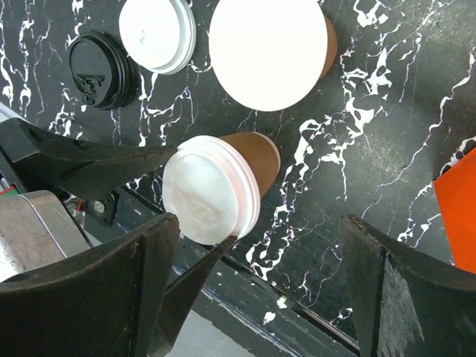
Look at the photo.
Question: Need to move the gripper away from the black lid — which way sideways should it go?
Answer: right

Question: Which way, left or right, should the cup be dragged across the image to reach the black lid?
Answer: left

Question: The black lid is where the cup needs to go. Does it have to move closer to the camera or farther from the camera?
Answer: farther

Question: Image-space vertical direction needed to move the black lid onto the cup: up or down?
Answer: down

